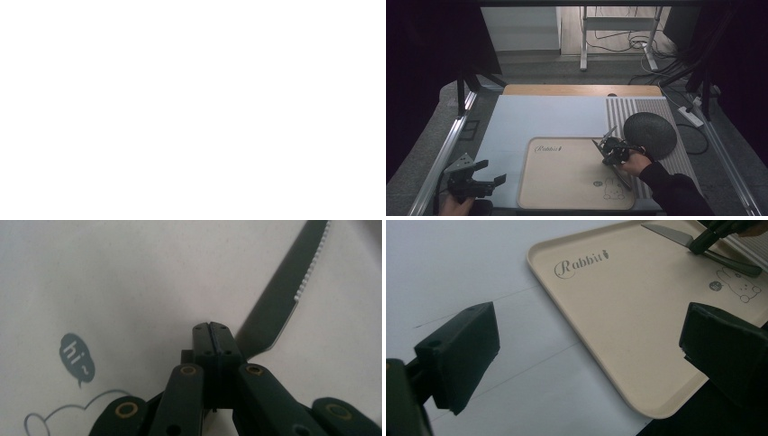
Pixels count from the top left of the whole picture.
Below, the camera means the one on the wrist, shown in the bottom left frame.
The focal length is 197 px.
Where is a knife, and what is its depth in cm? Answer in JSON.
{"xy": [288, 296], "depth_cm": 10.8}
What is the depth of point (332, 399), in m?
0.059
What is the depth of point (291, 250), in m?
0.108
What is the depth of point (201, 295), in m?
0.113
